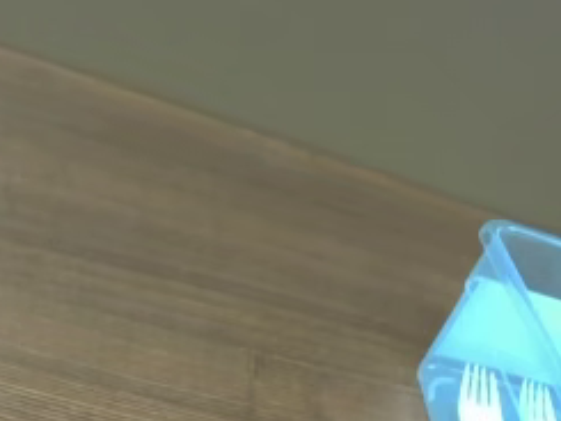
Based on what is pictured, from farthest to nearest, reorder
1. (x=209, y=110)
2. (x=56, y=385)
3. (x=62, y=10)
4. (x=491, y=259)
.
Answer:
(x=209, y=110) → (x=62, y=10) → (x=491, y=259) → (x=56, y=385)

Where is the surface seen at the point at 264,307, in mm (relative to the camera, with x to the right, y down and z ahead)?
(-10, 56, 422)

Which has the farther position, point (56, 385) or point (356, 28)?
point (356, 28)

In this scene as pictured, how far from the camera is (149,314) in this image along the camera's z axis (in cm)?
38.0

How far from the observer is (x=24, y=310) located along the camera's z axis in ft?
1.133

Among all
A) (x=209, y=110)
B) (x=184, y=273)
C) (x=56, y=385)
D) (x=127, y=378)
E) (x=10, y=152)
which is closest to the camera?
(x=56, y=385)

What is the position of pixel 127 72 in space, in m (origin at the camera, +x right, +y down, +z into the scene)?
(-0.123, -0.109, 0.599)

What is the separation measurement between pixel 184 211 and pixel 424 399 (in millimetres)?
188

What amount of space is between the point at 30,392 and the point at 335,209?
1.004ft

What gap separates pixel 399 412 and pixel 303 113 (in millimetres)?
302

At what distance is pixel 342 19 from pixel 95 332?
0.337 metres

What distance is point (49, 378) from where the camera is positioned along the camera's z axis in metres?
0.316

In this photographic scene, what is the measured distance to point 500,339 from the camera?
38.7cm

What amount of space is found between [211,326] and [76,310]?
7.2 centimetres

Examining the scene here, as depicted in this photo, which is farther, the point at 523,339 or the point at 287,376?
the point at 287,376

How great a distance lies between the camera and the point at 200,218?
0.479 m

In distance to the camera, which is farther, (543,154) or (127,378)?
(543,154)

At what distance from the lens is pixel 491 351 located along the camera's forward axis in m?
0.394

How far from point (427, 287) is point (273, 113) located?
0.201 metres

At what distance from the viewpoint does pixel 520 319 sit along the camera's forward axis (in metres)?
0.332

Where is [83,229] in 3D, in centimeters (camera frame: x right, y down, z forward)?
(-11.2, 1.1, 41.8)

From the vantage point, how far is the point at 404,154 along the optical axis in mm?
647

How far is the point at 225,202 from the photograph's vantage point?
20.00 inches
